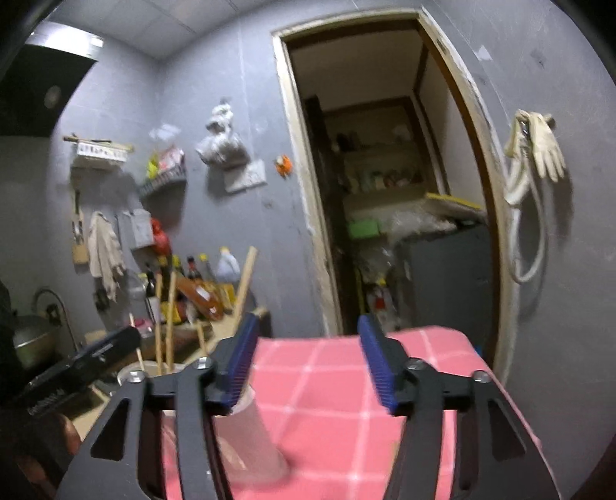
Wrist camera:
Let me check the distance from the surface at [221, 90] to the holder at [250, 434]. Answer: 1.181 meters
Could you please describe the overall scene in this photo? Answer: This is a kitchen-like room with grey walls, a cluttered counter with bottles on the left, and a table in front of the gripper. An open doorway at the back leads to a dim area with shelves holding various items. Several things hang on the walls, including a pale hose on the right.
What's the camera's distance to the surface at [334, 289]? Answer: 0.852 meters
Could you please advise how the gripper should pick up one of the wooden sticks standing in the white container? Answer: Grip its upper end gently and lift straight up.
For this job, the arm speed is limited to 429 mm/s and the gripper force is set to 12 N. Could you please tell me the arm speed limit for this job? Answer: The arm speed limit is 429 mm/s.
